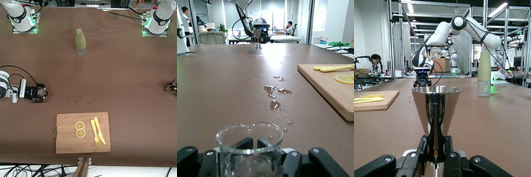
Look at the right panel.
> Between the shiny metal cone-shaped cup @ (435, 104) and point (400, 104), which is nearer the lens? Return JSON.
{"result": "shiny metal cone-shaped cup @ (435, 104)"}
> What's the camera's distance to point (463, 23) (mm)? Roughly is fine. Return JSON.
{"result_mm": 898}
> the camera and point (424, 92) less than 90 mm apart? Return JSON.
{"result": false}
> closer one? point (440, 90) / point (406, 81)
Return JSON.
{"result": "point (440, 90)"}
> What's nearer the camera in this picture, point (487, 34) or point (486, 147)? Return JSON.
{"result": "point (486, 147)"}
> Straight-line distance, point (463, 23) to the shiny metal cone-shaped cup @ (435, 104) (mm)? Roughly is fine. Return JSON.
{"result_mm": 895}
